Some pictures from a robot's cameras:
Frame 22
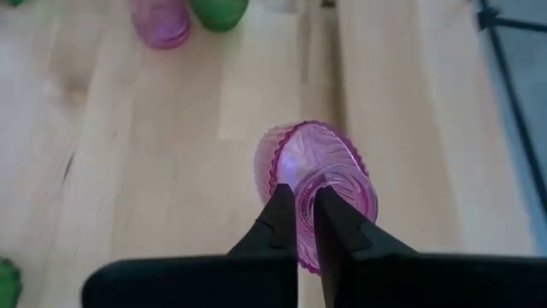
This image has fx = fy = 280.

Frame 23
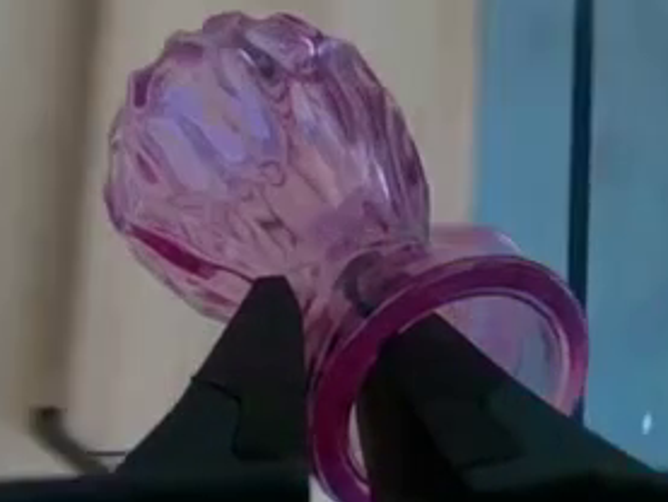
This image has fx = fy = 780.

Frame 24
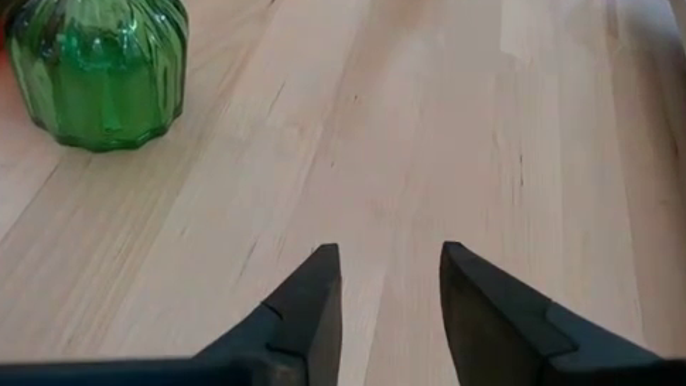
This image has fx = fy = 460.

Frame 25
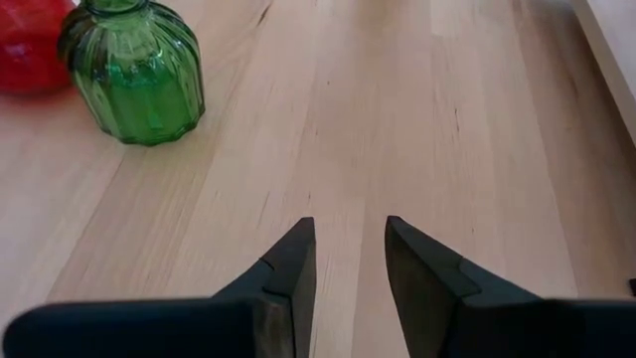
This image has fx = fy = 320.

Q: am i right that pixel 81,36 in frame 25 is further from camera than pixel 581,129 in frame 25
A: no
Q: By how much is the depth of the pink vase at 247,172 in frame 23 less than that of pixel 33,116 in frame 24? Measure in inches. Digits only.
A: 1.9
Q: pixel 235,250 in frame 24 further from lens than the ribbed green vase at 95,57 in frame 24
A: yes
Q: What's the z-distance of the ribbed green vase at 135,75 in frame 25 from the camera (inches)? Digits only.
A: 6.0
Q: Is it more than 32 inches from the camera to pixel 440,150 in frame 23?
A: no
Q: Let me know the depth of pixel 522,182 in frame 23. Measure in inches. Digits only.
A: 66.9
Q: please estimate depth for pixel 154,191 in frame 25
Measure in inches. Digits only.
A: 6.8
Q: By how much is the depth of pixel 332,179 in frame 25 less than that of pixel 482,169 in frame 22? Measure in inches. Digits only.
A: 4.1
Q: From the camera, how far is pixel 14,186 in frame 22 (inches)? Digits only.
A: 10.2
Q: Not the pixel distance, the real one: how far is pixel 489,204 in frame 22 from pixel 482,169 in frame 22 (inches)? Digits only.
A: 1.5
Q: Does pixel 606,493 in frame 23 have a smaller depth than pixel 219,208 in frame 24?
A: yes
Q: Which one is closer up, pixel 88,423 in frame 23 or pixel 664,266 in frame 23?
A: pixel 88,423 in frame 23
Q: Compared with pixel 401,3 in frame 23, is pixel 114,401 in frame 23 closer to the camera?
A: yes
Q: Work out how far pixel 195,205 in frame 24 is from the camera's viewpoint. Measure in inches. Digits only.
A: 7.4
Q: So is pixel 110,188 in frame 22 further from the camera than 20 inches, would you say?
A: no
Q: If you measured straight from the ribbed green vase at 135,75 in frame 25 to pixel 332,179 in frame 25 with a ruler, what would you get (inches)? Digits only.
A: 4.6
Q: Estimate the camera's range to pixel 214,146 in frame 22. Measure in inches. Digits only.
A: 11.9
